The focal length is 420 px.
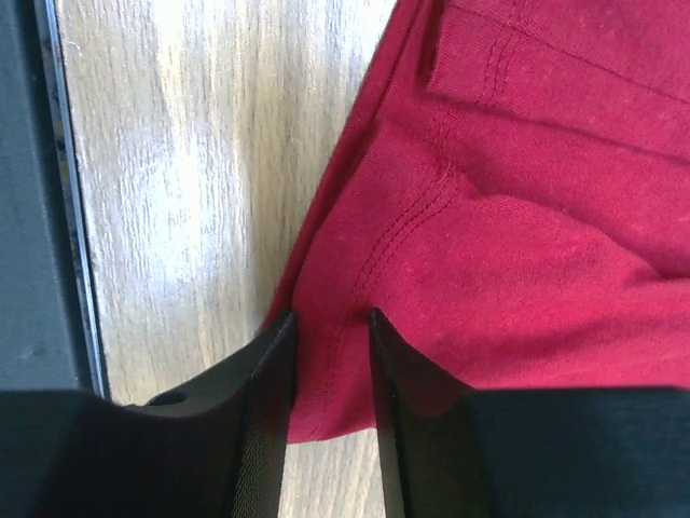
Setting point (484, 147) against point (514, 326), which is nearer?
point (484, 147)

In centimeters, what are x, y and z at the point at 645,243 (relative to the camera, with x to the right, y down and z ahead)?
(10.9, -0.7, 15.4)

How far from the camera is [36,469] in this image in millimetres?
31

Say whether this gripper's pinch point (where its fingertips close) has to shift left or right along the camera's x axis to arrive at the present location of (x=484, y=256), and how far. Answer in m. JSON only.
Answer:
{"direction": "right", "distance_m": 0.051}

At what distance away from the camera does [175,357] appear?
0.507 feet

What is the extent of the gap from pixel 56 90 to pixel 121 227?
0.135 ft

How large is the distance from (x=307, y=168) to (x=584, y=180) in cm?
9.2

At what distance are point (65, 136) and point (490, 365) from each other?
15.5cm

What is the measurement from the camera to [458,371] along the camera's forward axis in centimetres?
15.5

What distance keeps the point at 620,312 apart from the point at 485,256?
0.060 metres

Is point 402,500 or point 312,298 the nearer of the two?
point 402,500

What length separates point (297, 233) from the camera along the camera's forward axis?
14.0 cm

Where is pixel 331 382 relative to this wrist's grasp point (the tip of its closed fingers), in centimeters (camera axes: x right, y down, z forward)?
(0.0, 2.2, -0.3)

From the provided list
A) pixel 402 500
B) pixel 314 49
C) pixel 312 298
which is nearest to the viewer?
pixel 402 500

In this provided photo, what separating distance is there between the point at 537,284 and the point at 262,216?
94 mm

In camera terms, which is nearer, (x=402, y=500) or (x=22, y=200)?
(x=402, y=500)

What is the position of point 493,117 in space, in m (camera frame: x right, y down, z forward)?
(0.044, -0.043, 0.127)

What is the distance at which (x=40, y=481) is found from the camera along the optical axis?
0.100ft

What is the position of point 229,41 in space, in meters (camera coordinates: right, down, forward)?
(-0.032, -0.060, 0.114)

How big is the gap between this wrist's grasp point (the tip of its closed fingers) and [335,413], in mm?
35

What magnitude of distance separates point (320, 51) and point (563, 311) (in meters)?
0.119

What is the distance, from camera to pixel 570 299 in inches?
5.69

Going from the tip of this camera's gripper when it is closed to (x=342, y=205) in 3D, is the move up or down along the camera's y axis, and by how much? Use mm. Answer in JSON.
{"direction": "up", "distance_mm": 36}

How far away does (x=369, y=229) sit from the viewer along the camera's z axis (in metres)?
0.128

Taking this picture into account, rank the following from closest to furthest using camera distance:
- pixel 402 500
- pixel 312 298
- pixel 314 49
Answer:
pixel 402 500
pixel 314 49
pixel 312 298

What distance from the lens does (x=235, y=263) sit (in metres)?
0.142

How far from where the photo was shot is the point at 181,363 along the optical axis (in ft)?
0.511
